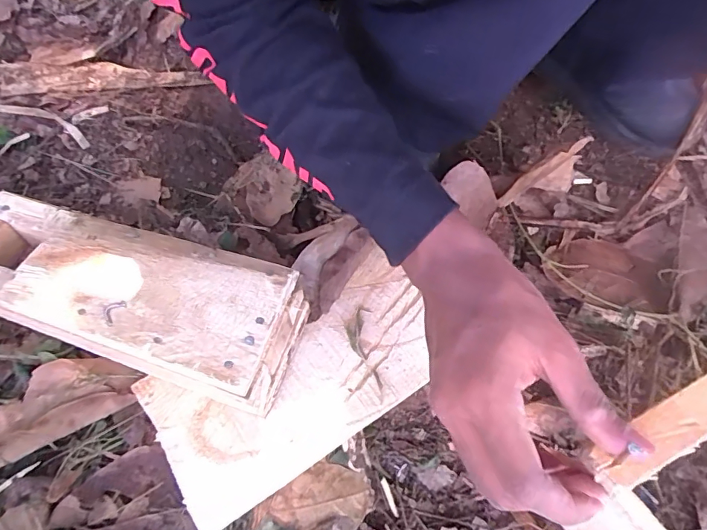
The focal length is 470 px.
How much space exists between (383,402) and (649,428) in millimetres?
170

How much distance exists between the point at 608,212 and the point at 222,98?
1.366ft

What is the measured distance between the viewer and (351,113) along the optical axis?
28.6cm

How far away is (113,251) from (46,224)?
7.7cm

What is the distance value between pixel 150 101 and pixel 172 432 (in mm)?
349

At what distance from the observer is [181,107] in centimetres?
50.2

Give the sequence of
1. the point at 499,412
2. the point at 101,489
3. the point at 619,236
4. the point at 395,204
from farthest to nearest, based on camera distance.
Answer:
the point at 619,236 → the point at 101,489 → the point at 395,204 → the point at 499,412

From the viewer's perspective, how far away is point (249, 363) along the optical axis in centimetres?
28.9

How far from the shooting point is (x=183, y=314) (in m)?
0.303

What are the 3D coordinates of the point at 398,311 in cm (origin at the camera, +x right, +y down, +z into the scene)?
(3.6, 3.8, 38.9)

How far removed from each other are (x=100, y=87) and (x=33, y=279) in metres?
0.276

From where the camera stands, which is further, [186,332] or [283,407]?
[283,407]

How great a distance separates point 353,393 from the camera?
13.97 inches

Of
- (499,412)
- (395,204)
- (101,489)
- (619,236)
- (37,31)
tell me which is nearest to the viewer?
(499,412)

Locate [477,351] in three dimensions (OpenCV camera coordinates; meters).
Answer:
(0.058, 0.041, 0.227)

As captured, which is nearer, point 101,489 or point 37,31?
point 101,489

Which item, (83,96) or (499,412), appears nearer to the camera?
(499,412)

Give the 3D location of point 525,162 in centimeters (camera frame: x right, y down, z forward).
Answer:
(17.5, -10.5, 49.3)

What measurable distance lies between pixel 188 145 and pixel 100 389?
0.831 ft

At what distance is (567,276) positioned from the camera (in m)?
0.429

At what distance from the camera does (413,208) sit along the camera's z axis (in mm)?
271

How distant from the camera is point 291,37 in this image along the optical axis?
29.1 centimetres

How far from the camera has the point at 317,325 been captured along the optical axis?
37.8 centimetres
